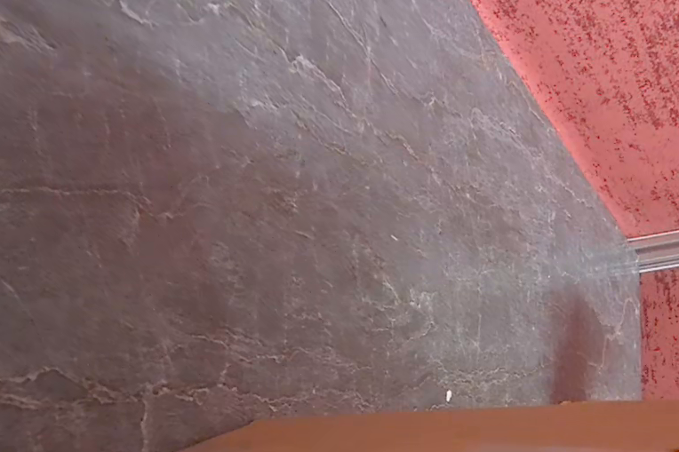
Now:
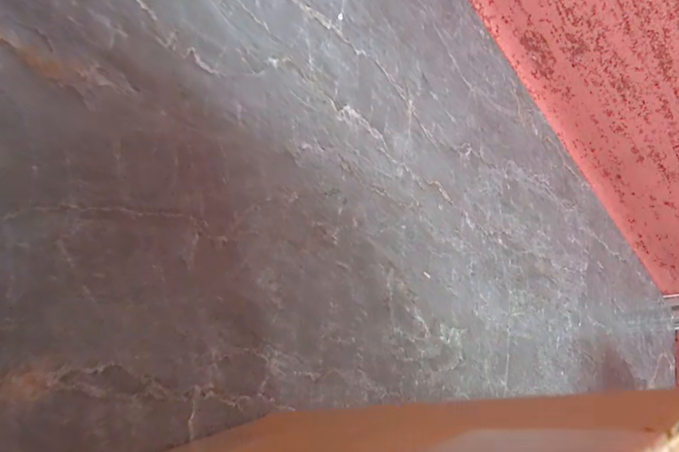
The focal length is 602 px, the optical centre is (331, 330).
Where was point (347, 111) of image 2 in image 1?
[301, 61]
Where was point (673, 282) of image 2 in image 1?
[637, 225]
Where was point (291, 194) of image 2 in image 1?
[243, 159]
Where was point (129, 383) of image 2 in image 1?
[68, 388]
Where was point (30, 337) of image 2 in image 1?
out of view
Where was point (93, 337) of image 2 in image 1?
[21, 340]
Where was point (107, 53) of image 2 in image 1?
[14, 3]
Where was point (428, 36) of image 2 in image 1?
out of view
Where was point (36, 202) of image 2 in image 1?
out of view
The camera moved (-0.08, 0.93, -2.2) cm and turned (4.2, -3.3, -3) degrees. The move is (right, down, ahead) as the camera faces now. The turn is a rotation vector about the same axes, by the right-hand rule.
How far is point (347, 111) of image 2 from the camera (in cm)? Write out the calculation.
Same point in image 1: (301, 61)
Lens distortion: small, but non-square pixels can throw off triangulation
Estimated depth ≈ 31.9 cm
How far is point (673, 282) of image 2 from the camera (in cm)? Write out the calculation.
Same point in image 1: (637, 225)
Lens distortion: small, but non-square pixels can throw off triangulation
Estimated depth ≈ 77.7 cm
